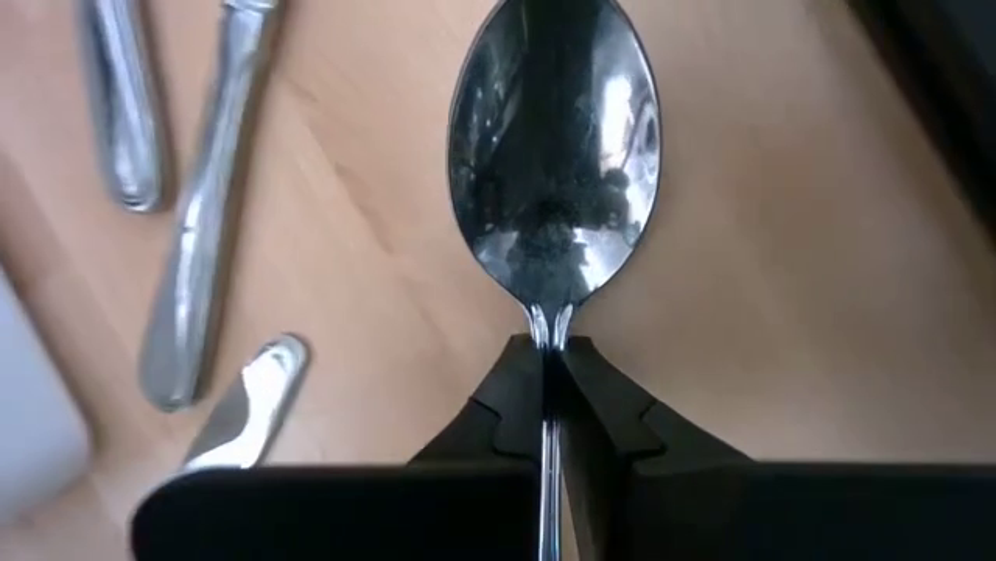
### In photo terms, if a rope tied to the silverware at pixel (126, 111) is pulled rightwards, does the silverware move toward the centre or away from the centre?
toward the centre

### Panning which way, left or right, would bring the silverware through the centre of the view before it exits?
left

